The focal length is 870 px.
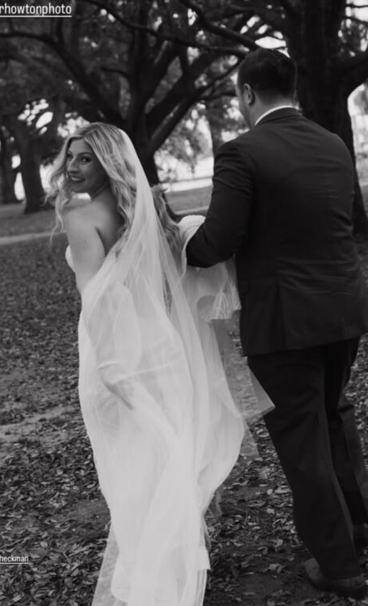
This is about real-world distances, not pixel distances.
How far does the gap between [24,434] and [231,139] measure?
4.46m

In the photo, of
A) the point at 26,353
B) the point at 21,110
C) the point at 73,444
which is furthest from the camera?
the point at 21,110

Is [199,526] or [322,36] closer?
[199,526]

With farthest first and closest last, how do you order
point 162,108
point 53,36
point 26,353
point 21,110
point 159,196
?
point 21,110 > point 162,108 > point 53,36 > point 26,353 > point 159,196

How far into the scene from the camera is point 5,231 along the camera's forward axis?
31592mm

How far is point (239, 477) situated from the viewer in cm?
570

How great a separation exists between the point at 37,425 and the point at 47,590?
328 centimetres

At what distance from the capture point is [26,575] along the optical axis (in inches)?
187

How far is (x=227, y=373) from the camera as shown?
432 centimetres

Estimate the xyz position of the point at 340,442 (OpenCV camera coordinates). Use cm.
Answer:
(74, 66, 407)

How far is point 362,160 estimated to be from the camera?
48.3 m

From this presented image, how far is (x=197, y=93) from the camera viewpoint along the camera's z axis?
22.9 metres

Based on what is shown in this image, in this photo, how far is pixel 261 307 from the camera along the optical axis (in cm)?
380

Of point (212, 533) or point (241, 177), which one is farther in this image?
point (212, 533)

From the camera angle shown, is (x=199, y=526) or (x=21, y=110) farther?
(x=21, y=110)

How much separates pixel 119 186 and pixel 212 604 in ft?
6.57

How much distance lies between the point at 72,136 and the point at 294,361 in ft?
4.71

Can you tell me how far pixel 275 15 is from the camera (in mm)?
14330

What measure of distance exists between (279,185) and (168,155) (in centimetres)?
5276

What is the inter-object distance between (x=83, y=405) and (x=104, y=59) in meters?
21.9

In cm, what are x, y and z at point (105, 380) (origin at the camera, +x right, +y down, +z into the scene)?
(-35, 35, 386)

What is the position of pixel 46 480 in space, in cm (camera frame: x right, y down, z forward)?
(-99, 128, 624)

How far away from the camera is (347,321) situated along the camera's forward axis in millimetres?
3788
